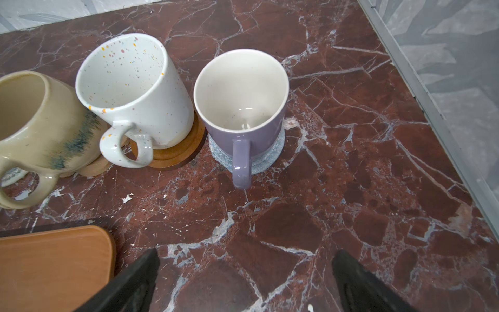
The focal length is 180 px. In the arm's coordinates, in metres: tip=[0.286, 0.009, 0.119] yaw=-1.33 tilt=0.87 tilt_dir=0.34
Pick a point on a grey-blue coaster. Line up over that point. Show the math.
Grey-blue coaster: at (260, 164)
Going straight down, the gripper lands at: (252, 247)
Gap right in the image ≈ 0.014 m
Gap up in the image ≈ 0.089 m
Image right, in the arm's axes = (cos(yaw), sin(yaw)) = (cos(-1.33), sin(-1.33)) = (0.238, -0.971)
Image up, in the arm's axes = (-sin(yaw), cos(yaw)) = (0.971, 0.238)
Move = gap right × image right + gap up × image up = 0.014 × (0.238, -0.971) + 0.089 × (0.971, 0.238) = (0.090, 0.008) m
Goal = tip + move = (0.286, 0.009) + (0.090, 0.008) = (0.376, 0.017) m
Length of the move = √(0.090² + 0.008²) = 0.090 m
Lined up before the move (within 0.02 m)? 0.090 ≥ 0.02, so no
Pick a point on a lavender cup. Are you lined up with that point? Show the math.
Lavender cup: at (241, 87)
Going straight down, the gripper lands at: (252, 247)
Gap right in the image ≈ -0.005 m
Gap up in the image ≈ 0.165 m
Image right, in the arm's axes = (cos(yaw), sin(yaw)) = (cos(-1.33), sin(-1.33)) = (0.238, -0.971)
Image up, in the arm's axes = (-sin(yaw), cos(yaw)) = (0.971, 0.238)
Move = gap right × image right + gap up × image up = -0.005 × (0.238, -0.971) + 0.165 × (0.971, 0.238) = (0.159, 0.044) m
Goal = tip + move = (0.286, 0.009) + (0.159, 0.044) = (0.445, 0.053) m
Length of the move = √(0.159² + 0.044²) = 0.165 m
Lined up (within 0.02 m)? 0.165 ≥ 0.02, so no
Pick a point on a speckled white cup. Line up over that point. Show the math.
Speckled white cup: at (130, 87)
Going straight down, the gripper lands at: (252, 247)
Gap right in the image ≈ -0.144 m
Gap up in the image ≈ 0.172 m
Image right, in the arm's axes = (cos(yaw), sin(yaw)) = (cos(-1.33), sin(-1.33)) = (0.238, -0.971)
Image up, in the arm's axes = (-sin(yaw), cos(yaw)) = (0.971, 0.238)
Move = gap right × image right + gap up × image up = -0.144 × (0.238, -0.971) + 0.172 × (0.971, 0.238) = (0.133, 0.181) m
Goal = tip + move = (0.286, 0.009) + (0.133, 0.181) = (0.419, 0.190) m
Length of the move = √(0.133² + 0.181²) = 0.225 m
Lined up before the move (within 0.02 m)? 0.225 ≥ 0.02, so no
